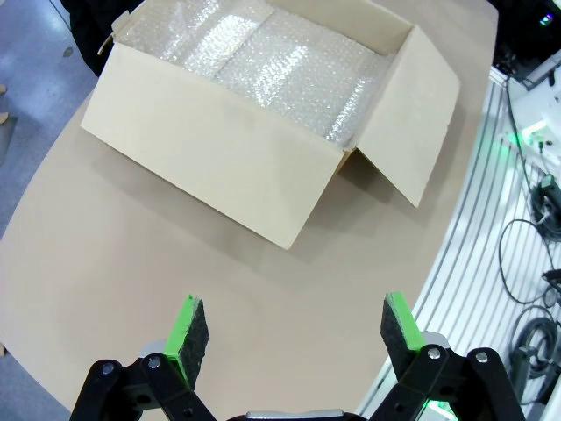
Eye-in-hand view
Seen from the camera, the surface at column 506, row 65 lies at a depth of 1.133 m.
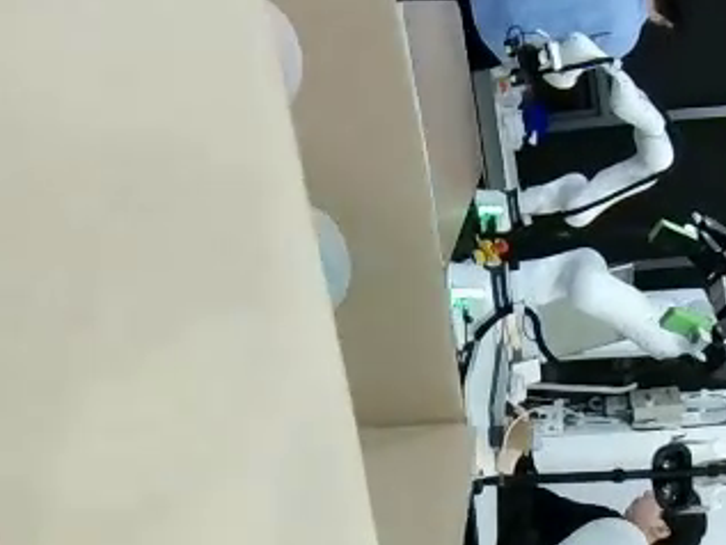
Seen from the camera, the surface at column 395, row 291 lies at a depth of 0.518 m.
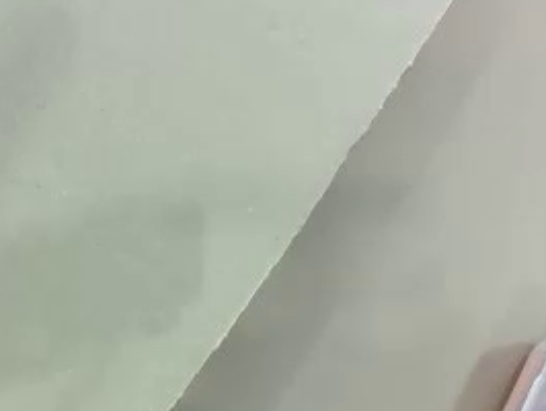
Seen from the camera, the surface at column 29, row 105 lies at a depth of 0.159 m.
